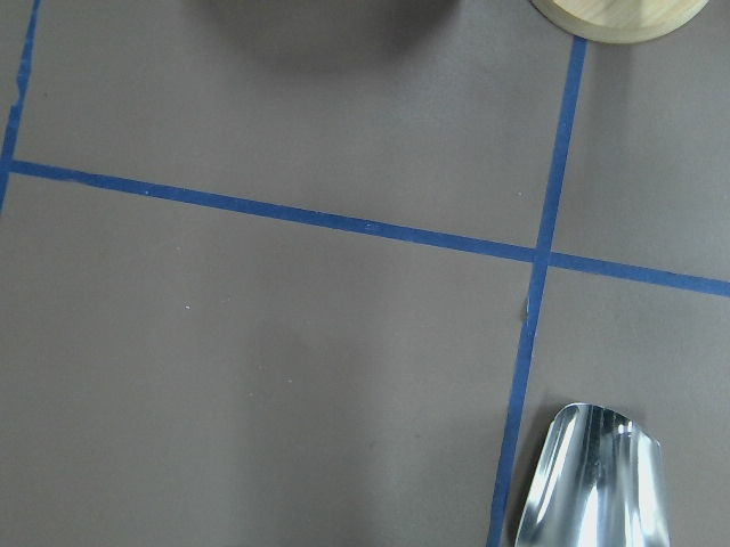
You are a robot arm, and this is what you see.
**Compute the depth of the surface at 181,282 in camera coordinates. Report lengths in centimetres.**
38.2 centimetres

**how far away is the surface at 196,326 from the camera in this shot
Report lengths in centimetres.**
38.0 centimetres

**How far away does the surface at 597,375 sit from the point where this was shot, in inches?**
14.3 inches

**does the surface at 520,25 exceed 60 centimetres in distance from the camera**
no

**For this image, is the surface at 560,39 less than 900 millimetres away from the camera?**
yes

